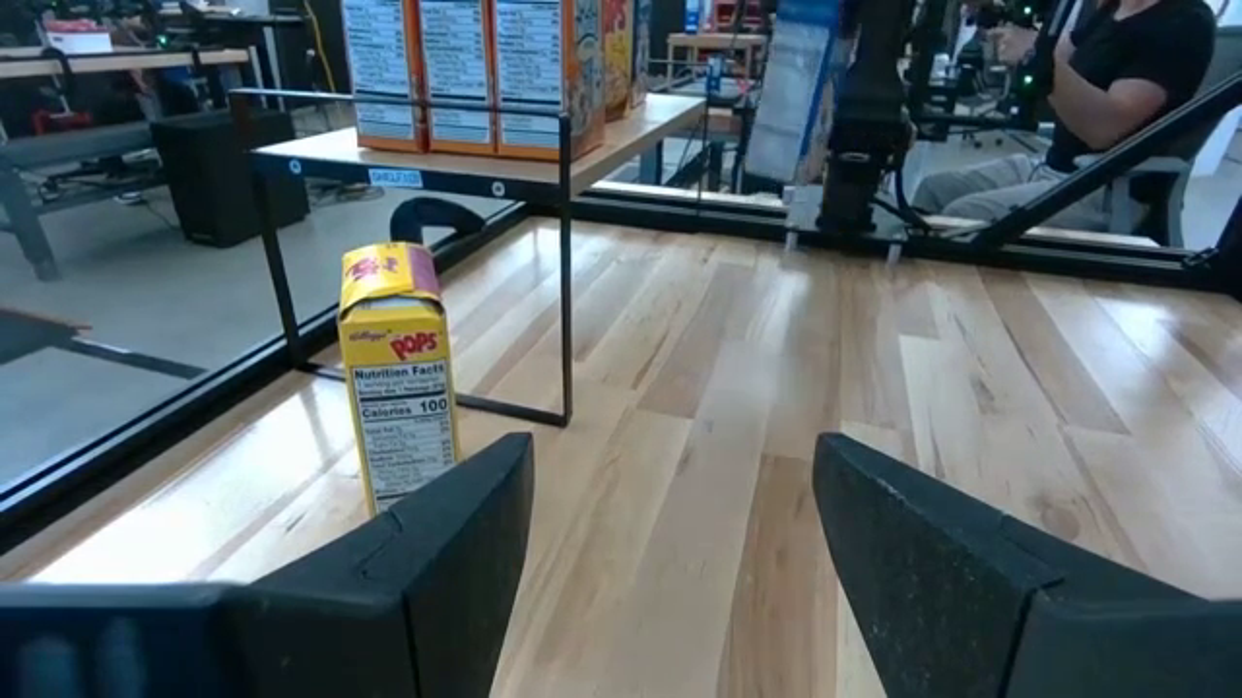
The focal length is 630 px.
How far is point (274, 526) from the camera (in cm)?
30.6
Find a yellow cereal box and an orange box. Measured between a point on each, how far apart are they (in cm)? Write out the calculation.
Yellow cereal box: pixel (394, 326), depth ≈ 24.0 cm
Orange box: pixel (550, 30), depth ≈ 31.9 cm
Gap across the image ≈ 16.3 cm
Depth gap = 31.9 - 24.0 = 7.9 cm
Total distance = √(gap across the image² + depth gap²) = √(16.3² + 7.9²) = 18.1 cm
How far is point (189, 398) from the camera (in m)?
0.374
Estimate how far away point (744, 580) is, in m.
0.284
